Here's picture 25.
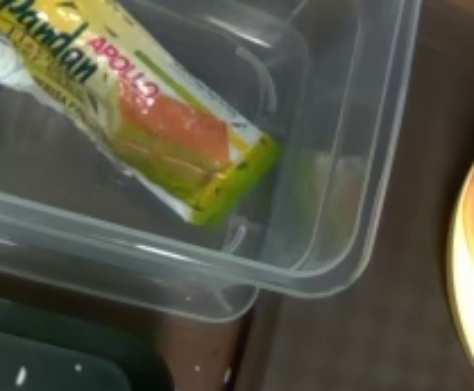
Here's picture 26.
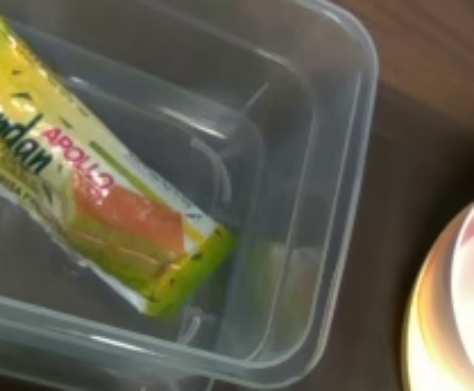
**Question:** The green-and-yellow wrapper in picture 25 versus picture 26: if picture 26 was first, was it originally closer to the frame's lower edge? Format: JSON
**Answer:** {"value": "yes"}

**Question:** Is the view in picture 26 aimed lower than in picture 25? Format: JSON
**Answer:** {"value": "no"}

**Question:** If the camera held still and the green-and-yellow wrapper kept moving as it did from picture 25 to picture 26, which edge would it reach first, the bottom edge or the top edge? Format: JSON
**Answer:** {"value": "the bottom edge"}

